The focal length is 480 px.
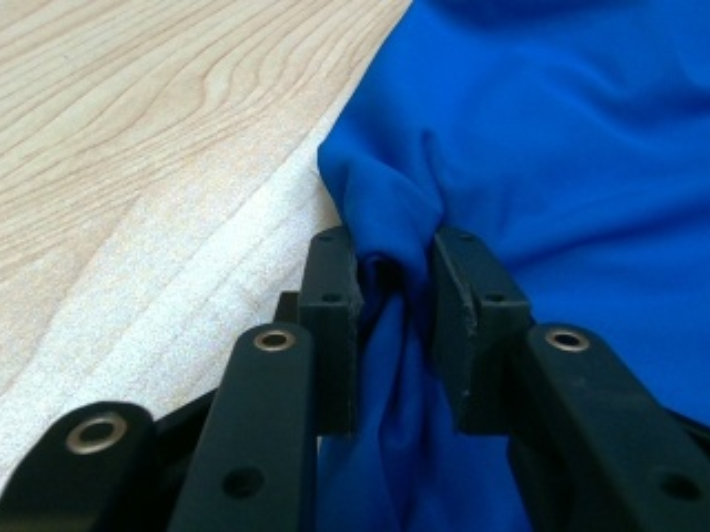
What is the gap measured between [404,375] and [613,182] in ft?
0.27

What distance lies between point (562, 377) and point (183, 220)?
94 mm

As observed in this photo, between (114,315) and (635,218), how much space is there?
125mm

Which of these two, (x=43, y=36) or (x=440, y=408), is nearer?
(x=440, y=408)

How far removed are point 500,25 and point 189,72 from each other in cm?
10.3

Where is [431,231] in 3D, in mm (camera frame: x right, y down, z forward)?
(16, -7, 103)

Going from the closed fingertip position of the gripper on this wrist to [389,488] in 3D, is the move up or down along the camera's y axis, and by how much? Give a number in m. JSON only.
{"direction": "down", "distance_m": 0.032}

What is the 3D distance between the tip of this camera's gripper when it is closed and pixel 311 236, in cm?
2.6

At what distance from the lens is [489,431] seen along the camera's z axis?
0.261 feet

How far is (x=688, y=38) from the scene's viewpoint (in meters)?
0.16

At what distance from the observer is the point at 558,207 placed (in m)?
0.12

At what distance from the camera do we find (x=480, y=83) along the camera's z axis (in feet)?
0.48

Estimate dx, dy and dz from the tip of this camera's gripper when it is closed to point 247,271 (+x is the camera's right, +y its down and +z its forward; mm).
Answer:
(-35, -5, 2)

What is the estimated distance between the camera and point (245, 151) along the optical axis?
132 mm

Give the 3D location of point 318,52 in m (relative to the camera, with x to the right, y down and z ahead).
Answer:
(-0.012, -0.069, 0.155)

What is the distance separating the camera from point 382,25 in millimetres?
164

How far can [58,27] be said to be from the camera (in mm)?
150

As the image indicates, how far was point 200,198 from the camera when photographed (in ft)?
0.41

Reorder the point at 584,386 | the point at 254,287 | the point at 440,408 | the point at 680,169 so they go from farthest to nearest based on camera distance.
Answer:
1. the point at 680,169
2. the point at 254,287
3. the point at 440,408
4. the point at 584,386

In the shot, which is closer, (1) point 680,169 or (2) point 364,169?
(2) point 364,169

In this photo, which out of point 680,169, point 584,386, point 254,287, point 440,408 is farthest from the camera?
point 680,169

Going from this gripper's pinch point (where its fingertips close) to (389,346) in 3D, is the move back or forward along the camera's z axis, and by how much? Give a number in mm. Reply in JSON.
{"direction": "back", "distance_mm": 20}

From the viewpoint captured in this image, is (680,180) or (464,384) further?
(680,180)

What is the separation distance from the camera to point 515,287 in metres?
0.08

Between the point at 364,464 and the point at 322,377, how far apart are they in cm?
1.7

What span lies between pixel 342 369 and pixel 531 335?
3.0cm

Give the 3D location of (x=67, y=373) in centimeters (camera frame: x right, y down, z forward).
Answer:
(-6.0, 2.3, 9.9)
